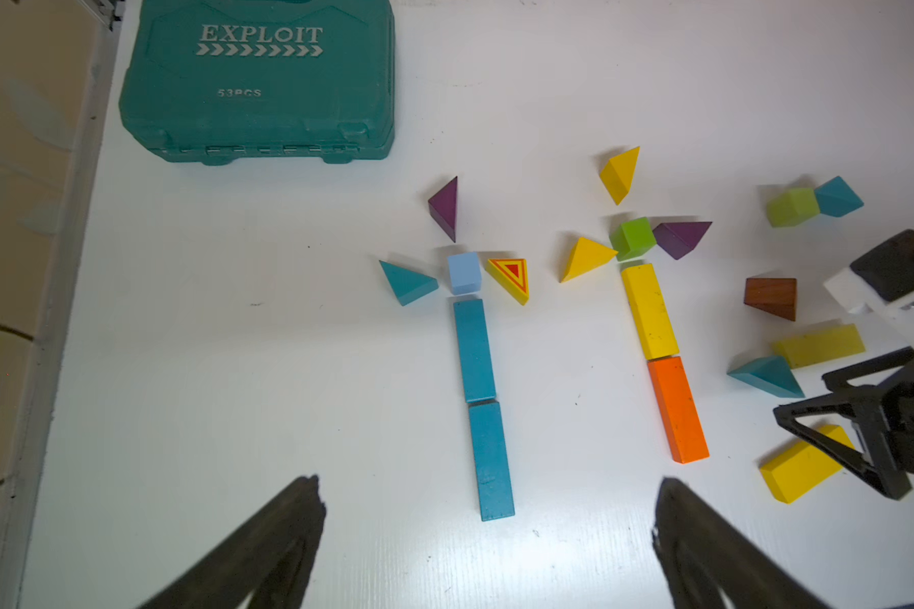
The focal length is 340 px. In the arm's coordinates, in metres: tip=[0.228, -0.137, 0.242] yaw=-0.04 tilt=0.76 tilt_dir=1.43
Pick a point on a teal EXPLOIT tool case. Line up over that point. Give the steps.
Teal EXPLOIT tool case: pixel (253, 82)
Where the gripper would land: (464, 436)
Gap right in the picture ≈ -0.211 m
Gap up in the picture ≈ 0.306 m
Picture right, in the arm's axes = (cos(yaw), sin(yaw)) = (cos(-0.04), sin(-0.04)) = (0.999, -0.040)
Picture up, in the arm's axes = (-sin(yaw), cos(yaw)) = (0.040, 0.999)
Move = gap right · picture right + gap up · picture up = -0.211 · (0.999, -0.040) + 0.306 · (0.040, 0.999) = (-0.199, 0.314) m
Goal = tip + move = (0.228, -0.137) + (-0.199, 0.314) = (0.029, 0.177) m
Length of the move = √((-0.199)² + 0.314²) = 0.372 m
Already lined up (within 0.02 m)? 0.372 ≥ 0.02, so no
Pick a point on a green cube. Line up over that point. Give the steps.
Green cube: pixel (633, 238)
Where the gripper would land: (464, 436)
Gap right in the picture ≈ 0.165 m
Gap up in the picture ≈ 0.179 m
Picture right, in the arm's axes = (cos(yaw), sin(yaw)) = (cos(-0.04), sin(-0.04)) = (0.999, -0.040)
Picture up, in the arm's axes = (-sin(yaw), cos(yaw)) = (0.040, 0.999)
Move = gap right · picture right + gap up · picture up = 0.165 · (0.999, -0.040) + 0.179 · (0.040, 0.999) = (0.172, 0.172) m
Goal = tip + move = (0.228, -0.137) + (0.172, 0.172) = (0.400, 0.035) m
Length of the move = √(0.172² + 0.172²) = 0.243 m
Already lined up (within 0.02 m)? 0.243 ≥ 0.02, so no
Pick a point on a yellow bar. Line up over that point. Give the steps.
Yellow bar: pixel (648, 317)
Where the gripper would land: (464, 436)
Gap right in the picture ≈ 0.182 m
Gap up in the picture ≈ 0.106 m
Picture right, in the arm's axes = (cos(yaw), sin(yaw)) = (cos(-0.04), sin(-0.04)) = (0.999, -0.040)
Picture up, in the arm's axes = (-sin(yaw), cos(yaw)) = (0.040, 0.999)
Move = gap right · picture right + gap up · picture up = 0.182 · (0.999, -0.040) + 0.106 · (0.040, 0.999) = (0.186, 0.099) m
Goal = tip + move = (0.228, -0.137) + (0.186, 0.099) = (0.414, -0.038) m
Length of the move = √(0.186² + 0.099²) = 0.211 m
Already lined up (within 0.02 m)? 0.211 ≥ 0.02, so no
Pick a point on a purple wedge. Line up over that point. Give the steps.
Purple wedge: pixel (444, 207)
Where the gripper would land: (464, 436)
Gap right in the picture ≈ -0.025 m
Gap up in the picture ≈ 0.203 m
Picture right, in the arm's axes = (cos(yaw), sin(yaw)) = (cos(-0.04), sin(-0.04)) = (0.999, -0.040)
Picture up, in the arm's axes = (-sin(yaw), cos(yaw)) = (0.040, 0.999)
Move = gap right · picture right + gap up · picture up = -0.025 · (0.999, -0.040) + 0.203 · (0.040, 0.999) = (-0.017, 0.204) m
Goal = tip + move = (0.228, -0.137) + (-0.017, 0.204) = (0.211, 0.067) m
Length of the move = √((-0.017)² + 0.204²) = 0.205 m
Already lined up (within 0.02 m)? 0.205 ≥ 0.02, so no
